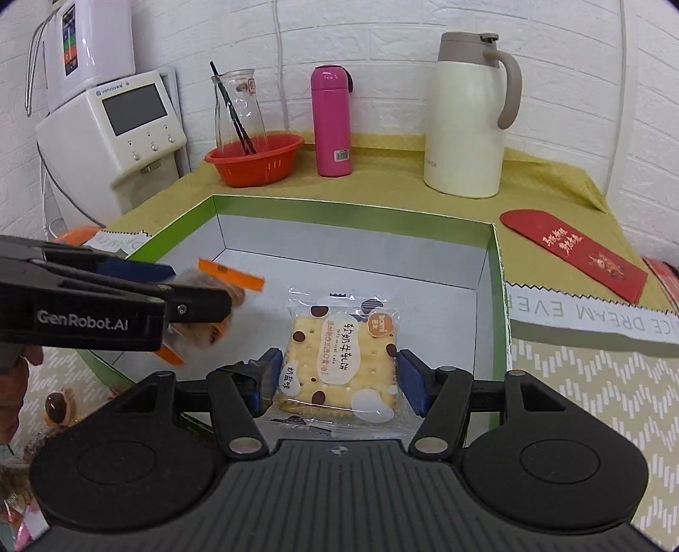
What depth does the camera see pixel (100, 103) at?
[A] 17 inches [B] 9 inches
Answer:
[A]
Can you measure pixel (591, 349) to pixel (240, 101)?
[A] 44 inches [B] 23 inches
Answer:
[B]
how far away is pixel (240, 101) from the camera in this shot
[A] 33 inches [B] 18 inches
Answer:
[B]
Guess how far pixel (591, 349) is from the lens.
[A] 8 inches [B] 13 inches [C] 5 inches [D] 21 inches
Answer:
[A]
